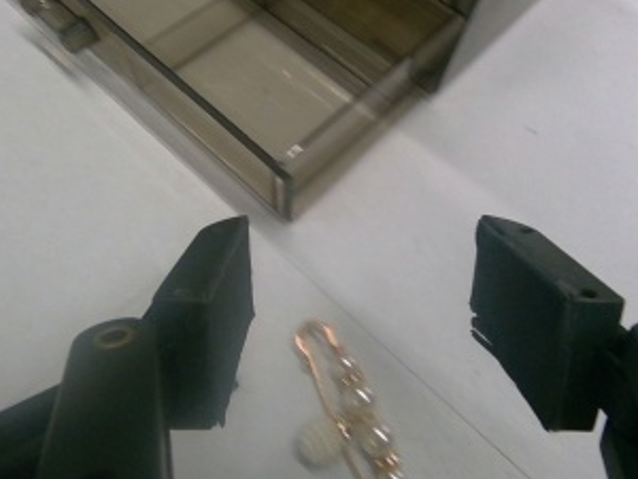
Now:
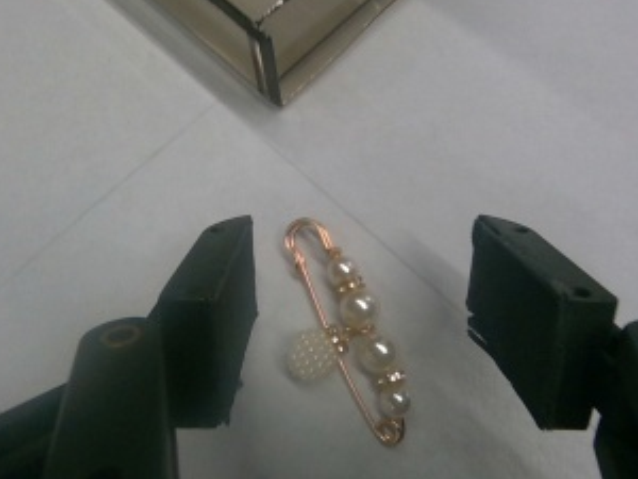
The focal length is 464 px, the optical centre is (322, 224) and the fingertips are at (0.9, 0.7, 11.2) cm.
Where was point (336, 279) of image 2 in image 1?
[340, 373]
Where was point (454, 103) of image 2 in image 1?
[433, 220]
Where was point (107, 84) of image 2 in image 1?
[141, 197]
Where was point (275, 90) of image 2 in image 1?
[288, 207]
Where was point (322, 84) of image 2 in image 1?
[323, 202]
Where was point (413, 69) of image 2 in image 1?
[400, 191]
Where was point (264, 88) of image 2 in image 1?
[279, 205]
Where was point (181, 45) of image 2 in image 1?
[207, 167]
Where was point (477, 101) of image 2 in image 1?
[452, 218]
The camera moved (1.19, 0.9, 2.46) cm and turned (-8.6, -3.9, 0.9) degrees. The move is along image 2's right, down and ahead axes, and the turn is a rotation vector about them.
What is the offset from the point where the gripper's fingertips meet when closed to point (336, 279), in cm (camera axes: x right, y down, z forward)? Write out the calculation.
In image 1: (340, 373)
Lens distortion: small
Without the rotation = (340, 373) rotated by (8.6, 3.9, -0.9) degrees = (372, 299)
Parallax in x = 372 − 336 = 36 px
Pixels from centre = 372 − 322 = 50 px
Depth = (focal length × move right − pixels from centre × move ahead) / parallax = (464 × 1.19 − 50 × 2.46) / 36 = (552.16 − 123) / 36 = 429.16 / 36 = 11.9 cm
Right of the camera = (x − centre x) × depth / focal length = (336 − 322) × 11.9 / 464 = 0.4 cm
Down from the camera = (y − centre y) × depth / focal length = (279 − 224) × 11.9 / 464 = 1.4 cm
From the fingertips = (right, down, depth) − fingertips = (0.4, 1.4, 11.9) − (0.9, 0.7, 11.2) = (-0.5, 0.7, 0.7) cm
If I closed now, would that point be between the fingertips? yes
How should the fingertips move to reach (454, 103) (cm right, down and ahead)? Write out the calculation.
In image 1: (433, 220)
Lens distortion: small
Without the rotation = (433, 220) rotated by (8.6, 3.9, -0.9) degrees = (468, 147)
Parallax in y = 147 − 103 = 44 px
Pixels from centre = 147 − 224 = -77 px
Depth = (focal length × move down − pixels from centre × move ahead) / parallax = (464 × 0.9 − (-77) × 2.46) / 44 = (417.6 − (-189.42)) / 44 = 607.02 / 44 = 13.8 cm
Right of the camera = (x − centre x) × depth / focal length = (454 − 322) × 13.8 / 464 = 3.9 cm
Down from the camera = (y − centre y) × depth / focal length = (103 − 224) × 13.8 / 464 = -3.6 cm
From the fingertips = (right, down, depth) − fingertips = (3.9, -3.6, 13.8) − (0.9, 0.7, 11.2) = (3.0, -4.3, 2.6) cm
If I closed now, would that point be between the fingertips? no
